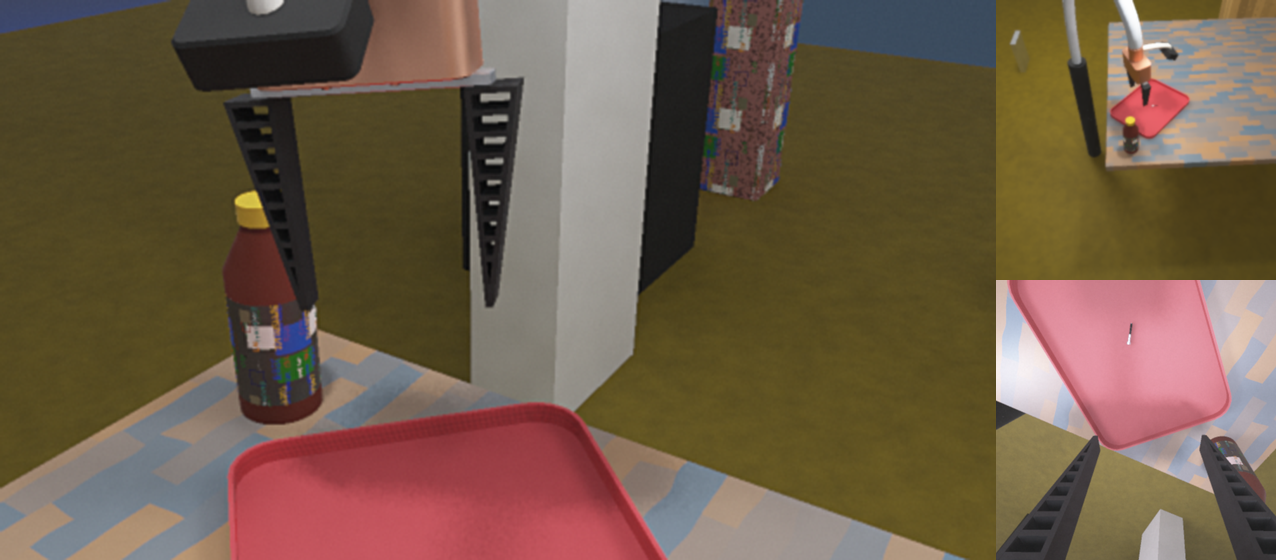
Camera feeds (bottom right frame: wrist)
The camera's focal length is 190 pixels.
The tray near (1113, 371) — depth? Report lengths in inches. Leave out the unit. 11.2
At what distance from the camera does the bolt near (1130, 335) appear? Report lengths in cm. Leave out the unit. 25.5
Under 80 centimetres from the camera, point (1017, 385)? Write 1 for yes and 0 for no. 1
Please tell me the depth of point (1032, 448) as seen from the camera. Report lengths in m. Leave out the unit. 1.302
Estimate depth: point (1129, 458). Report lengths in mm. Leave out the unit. 1209
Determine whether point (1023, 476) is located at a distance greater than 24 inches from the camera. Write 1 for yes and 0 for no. 1
